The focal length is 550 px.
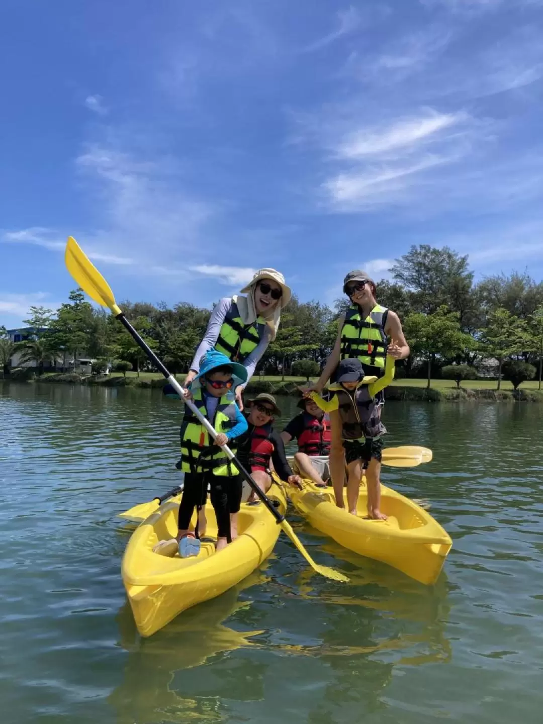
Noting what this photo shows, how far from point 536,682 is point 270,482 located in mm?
3495

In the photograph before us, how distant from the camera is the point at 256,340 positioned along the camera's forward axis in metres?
5.01

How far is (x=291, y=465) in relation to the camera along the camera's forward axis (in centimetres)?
748

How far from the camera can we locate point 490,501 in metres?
7.16

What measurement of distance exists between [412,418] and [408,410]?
4.03 meters

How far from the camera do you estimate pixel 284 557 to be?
4945 mm

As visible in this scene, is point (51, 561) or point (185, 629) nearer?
point (185, 629)

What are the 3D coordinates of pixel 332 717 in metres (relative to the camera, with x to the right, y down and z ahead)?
(0.29, 1.70, 2.62)

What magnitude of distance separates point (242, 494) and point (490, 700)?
348 centimetres

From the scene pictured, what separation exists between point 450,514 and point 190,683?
14.5 feet

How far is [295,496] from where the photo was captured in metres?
6.07

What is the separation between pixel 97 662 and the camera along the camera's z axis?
3.06 meters

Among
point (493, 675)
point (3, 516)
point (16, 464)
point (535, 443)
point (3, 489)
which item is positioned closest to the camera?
point (493, 675)

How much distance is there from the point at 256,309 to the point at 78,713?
3257 millimetres

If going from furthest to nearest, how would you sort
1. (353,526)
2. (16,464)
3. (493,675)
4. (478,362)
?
(478,362)
(16,464)
(353,526)
(493,675)

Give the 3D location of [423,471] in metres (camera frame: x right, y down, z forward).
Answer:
(2.59, 1.87, 9.34)

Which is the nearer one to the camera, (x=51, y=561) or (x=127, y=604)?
(x=127, y=604)

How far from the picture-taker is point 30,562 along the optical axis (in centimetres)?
465

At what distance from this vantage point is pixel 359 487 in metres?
5.40

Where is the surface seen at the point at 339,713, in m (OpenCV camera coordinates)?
(0.33, 1.70, 2.66)

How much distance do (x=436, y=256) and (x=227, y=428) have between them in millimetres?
49384

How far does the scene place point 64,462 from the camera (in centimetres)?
961

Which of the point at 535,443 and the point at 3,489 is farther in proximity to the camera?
the point at 535,443
